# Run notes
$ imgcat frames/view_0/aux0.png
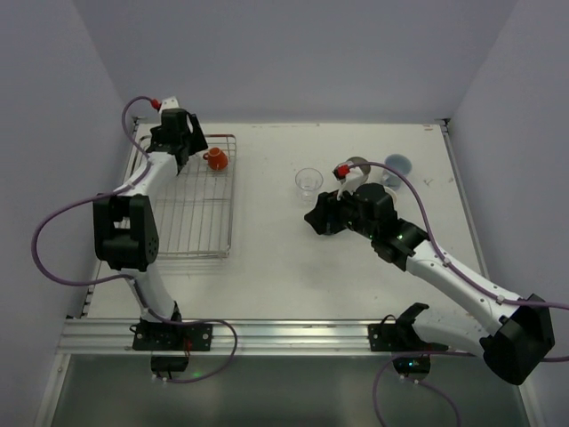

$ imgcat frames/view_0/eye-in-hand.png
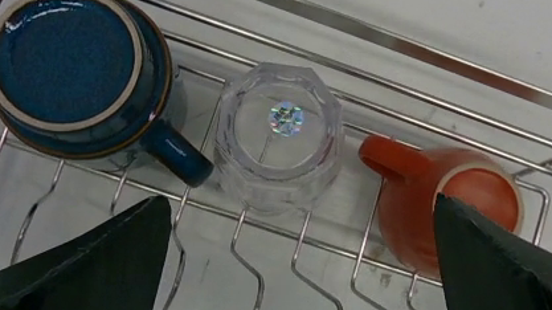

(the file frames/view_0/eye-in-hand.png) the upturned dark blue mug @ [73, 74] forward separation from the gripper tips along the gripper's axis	5.2 centimetres
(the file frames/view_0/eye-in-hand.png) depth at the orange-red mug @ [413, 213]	21.8 centimetres
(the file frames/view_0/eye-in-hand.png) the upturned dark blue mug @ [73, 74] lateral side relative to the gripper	left
